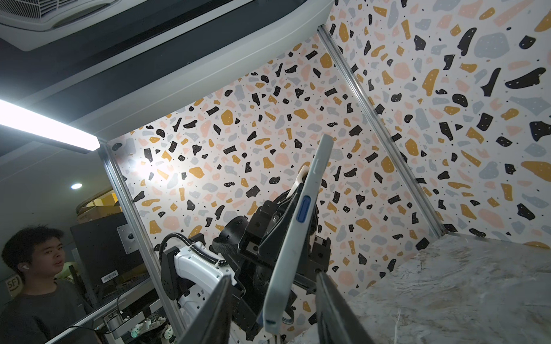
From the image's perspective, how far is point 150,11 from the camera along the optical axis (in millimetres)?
1609

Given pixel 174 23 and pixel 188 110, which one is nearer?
pixel 188 110

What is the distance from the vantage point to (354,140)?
0.85 metres

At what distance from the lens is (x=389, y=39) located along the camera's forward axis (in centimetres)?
64.8

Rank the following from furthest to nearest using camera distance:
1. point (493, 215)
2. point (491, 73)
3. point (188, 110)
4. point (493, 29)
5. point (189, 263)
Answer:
point (188, 110) → point (493, 215) → point (491, 73) → point (493, 29) → point (189, 263)

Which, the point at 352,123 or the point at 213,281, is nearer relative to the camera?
the point at 213,281

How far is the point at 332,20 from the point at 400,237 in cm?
87.3

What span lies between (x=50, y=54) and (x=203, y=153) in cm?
172.2

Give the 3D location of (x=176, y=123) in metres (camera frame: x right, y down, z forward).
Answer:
(-0.424, -0.194, 0.845)

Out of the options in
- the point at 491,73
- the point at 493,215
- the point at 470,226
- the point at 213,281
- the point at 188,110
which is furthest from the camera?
the point at 188,110

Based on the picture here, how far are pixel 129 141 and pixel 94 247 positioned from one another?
0.39 metres

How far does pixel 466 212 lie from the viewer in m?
0.67

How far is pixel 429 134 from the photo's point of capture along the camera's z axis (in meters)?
0.67

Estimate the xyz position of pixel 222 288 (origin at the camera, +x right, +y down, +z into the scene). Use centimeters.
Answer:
(-2.2, 4.5, 8.2)

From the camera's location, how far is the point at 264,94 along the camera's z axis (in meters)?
0.88

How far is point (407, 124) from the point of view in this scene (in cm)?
72.9

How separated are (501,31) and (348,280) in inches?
30.72

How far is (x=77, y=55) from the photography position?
158.6 cm

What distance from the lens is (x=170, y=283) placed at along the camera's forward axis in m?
0.44

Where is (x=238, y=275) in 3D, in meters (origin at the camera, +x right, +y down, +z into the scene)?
(-0.057, 0.149, 0.309)

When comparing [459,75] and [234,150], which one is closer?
[459,75]

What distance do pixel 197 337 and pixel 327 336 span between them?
49mm

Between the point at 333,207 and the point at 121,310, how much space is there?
0.87 meters
